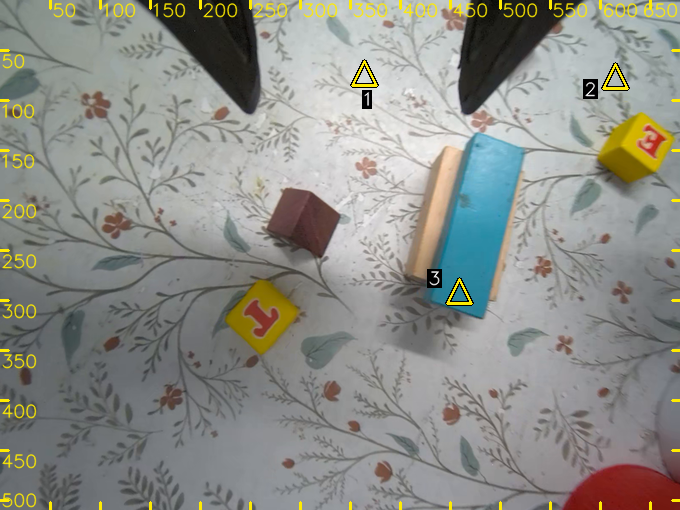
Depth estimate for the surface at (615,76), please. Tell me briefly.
The camera is 20 centimetres from the surface at (615,76).

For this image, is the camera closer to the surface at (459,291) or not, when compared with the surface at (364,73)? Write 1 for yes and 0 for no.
1

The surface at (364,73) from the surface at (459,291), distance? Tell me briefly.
Roughly 15 centimetres in a straight line.

